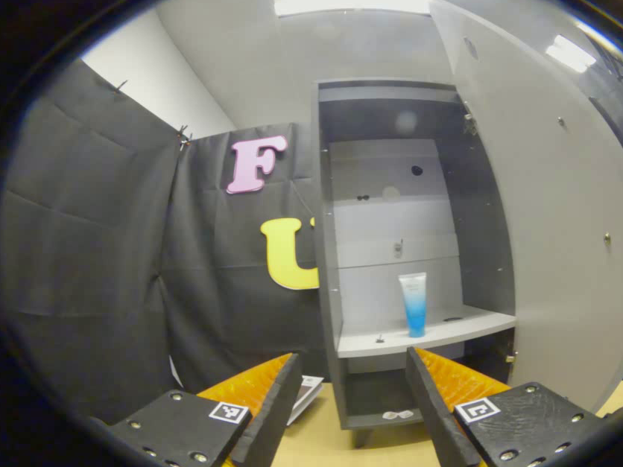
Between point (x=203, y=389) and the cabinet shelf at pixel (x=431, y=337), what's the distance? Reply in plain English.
Going straight from point (x=203, y=389) to the cabinet shelf at pixel (x=431, y=337) covers 113 centimetres.
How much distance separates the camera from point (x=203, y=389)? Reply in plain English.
The range from the camera to point (x=203, y=389) is 85 centimetres.
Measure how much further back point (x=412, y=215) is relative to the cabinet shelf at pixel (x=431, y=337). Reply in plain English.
Subtracting the depth of the cabinet shelf at pixel (x=431, y=337) from that of point (x=412, y=215) gives 32 centimetres.
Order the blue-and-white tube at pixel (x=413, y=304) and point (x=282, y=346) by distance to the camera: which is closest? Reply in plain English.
Comparing how far the blue-and-white tube at pixel (x=413, y=304) and point (x=282, y=346) are from the camera, the nearer is the blue-and-white tube at pixel (x=413, y=304).
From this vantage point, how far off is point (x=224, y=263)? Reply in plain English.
The camera is separated from point (x=224, y=263) by 99 centimetres.
